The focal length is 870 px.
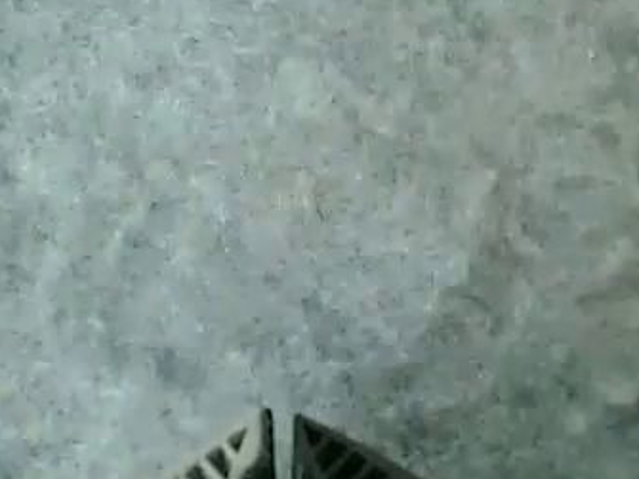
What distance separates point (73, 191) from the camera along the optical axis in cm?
15.9

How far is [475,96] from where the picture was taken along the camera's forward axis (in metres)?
0.157

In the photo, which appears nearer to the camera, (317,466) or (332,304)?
(317,466)

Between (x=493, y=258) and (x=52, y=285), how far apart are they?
78 millimetres

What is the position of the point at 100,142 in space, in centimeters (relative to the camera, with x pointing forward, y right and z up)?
(16.1, -4.0, 1.7)

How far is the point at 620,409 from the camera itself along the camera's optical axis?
0.465ft

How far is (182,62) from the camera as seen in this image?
164 millimetres

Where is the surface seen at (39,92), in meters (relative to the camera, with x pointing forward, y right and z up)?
(0.165, -0.052, 0.027)

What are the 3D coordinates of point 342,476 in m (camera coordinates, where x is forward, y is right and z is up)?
(0.112, 0.003, -0.031)

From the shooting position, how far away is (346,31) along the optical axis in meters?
0.162

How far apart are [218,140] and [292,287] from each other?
0.100ft

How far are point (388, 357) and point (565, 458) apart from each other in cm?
3.4

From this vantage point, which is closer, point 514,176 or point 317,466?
point 317,466

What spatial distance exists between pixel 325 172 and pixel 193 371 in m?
0.042

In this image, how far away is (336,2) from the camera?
0.164 meters

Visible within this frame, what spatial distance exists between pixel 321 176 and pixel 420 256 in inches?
0.90

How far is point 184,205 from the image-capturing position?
157mm

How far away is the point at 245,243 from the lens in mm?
154

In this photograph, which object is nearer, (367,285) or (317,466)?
(317,466)

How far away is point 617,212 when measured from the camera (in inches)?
5.88

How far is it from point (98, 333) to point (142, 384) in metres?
0.012
